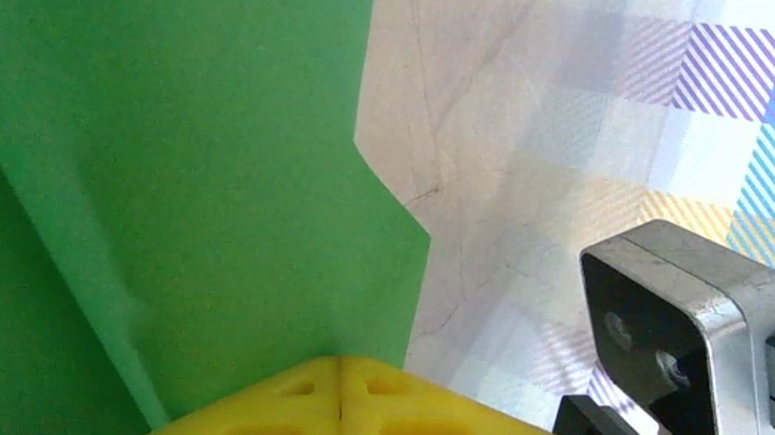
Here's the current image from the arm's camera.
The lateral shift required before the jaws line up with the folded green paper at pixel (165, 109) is 2.2 cm to the left.
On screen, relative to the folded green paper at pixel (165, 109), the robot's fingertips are lower.
